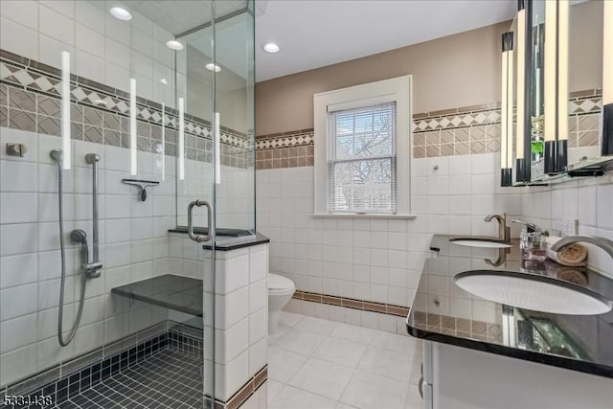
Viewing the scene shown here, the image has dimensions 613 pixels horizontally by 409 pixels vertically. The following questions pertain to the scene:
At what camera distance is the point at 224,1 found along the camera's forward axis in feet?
5.72

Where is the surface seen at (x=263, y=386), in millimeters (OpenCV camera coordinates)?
(-229, 978, 1486)

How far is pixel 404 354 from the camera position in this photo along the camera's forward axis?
6.68 feet

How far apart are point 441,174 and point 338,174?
888mm

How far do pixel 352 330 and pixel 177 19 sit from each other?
280cm

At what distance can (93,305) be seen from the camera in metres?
1.59

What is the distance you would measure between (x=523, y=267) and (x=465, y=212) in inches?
43.9

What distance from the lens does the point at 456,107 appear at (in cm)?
221

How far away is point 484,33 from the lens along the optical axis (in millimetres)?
2121

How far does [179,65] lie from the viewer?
2.03 m

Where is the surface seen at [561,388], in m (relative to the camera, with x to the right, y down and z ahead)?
(0.50, 0.36, 0.54)

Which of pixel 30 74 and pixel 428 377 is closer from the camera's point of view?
pixel 428 377

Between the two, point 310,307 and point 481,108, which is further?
point 310,307

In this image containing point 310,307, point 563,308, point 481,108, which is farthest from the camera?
point 310,307

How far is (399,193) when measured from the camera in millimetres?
2389

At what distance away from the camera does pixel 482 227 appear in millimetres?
2137

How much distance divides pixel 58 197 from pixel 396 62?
102 inches

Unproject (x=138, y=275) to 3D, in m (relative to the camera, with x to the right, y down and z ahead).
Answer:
(-1.08, 0.45, 1.78)

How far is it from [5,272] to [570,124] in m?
2.45

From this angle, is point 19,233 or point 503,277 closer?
point 503,277

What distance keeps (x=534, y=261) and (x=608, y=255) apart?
0.34m

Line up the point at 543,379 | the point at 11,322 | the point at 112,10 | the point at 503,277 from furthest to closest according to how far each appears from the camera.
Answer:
the point at 112,10, the point at 11,322, the point at 503,277, the point at 543,379

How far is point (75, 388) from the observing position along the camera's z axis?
147cm
